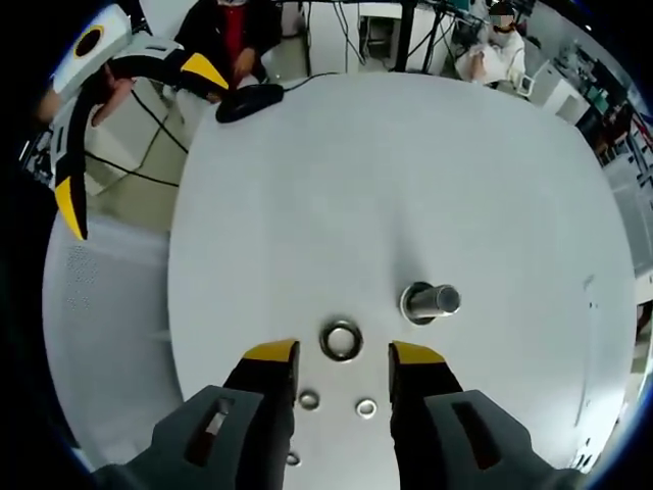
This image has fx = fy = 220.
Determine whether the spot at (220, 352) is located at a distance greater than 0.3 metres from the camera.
No

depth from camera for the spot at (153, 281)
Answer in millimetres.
193 millimetres

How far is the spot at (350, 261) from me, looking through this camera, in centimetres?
18.9 centimetres

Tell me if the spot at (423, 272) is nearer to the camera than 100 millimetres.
No

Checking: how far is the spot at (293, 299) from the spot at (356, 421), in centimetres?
12.6 centimetres

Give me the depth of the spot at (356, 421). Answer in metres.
0.145 metres

